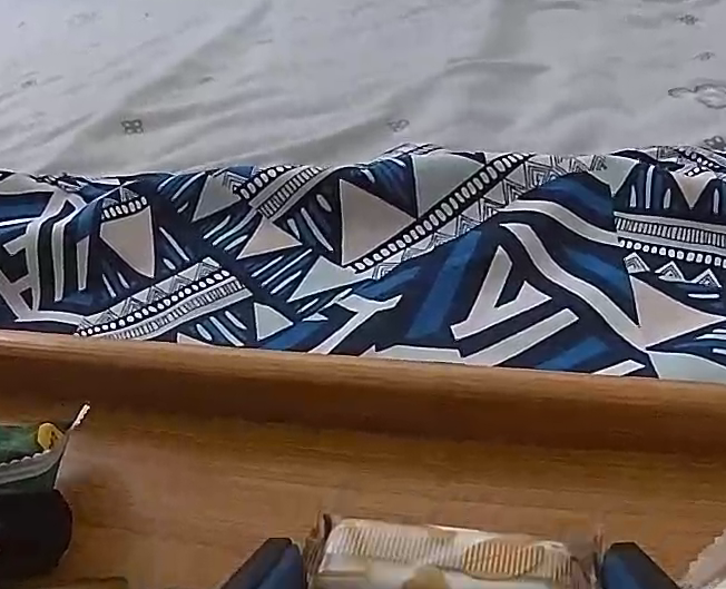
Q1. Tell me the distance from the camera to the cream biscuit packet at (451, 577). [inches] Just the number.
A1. 5.9

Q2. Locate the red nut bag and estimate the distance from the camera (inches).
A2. no red nut bag visible

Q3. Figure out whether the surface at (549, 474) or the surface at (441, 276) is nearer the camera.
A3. surface at (549, 474)

